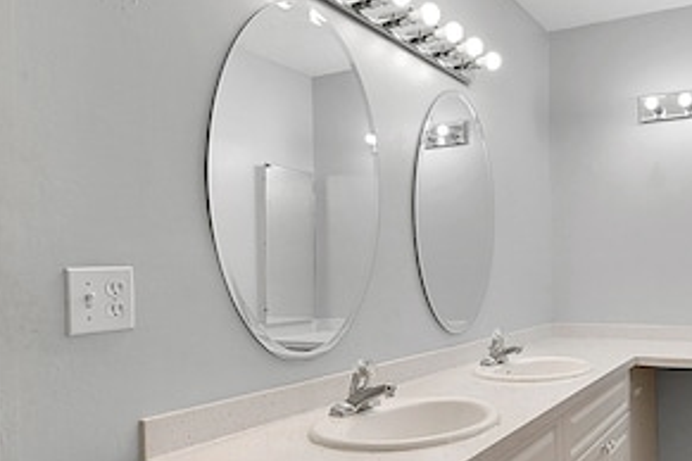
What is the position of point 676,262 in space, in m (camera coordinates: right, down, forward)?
(1.59, 0.15, 2.73)

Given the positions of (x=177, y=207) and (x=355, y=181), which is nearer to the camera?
(x=177, y=207)

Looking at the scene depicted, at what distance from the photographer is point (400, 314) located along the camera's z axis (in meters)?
2.02

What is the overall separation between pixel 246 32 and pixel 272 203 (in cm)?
40

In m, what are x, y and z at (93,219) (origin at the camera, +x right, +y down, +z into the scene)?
(-0.43, -0.01, 1.27)

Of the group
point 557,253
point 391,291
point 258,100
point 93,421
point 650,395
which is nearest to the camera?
point 93,421

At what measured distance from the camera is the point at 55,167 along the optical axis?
123cm

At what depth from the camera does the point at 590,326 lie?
2962 millimetres

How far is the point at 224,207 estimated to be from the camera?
1502 mm

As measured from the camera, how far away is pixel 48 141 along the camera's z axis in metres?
1.22

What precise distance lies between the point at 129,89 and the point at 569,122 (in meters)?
2.39

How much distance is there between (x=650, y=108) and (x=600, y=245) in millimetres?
715

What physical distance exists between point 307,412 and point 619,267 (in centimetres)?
195

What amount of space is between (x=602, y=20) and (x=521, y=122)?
725 mm

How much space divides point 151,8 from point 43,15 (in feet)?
0.69

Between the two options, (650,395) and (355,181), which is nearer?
(355,181)

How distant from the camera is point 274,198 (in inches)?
64.2

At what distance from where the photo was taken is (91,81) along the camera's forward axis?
129 cm

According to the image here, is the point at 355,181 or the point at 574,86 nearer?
the point at 355,181

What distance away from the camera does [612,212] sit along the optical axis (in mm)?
2947

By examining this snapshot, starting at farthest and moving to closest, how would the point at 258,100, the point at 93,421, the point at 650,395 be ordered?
the point at 650,395 > the point at 258,100 > the point at 93,421

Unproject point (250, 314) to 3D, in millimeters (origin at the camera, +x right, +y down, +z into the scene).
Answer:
(-197, 199, 1526)

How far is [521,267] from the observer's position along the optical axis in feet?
9.22
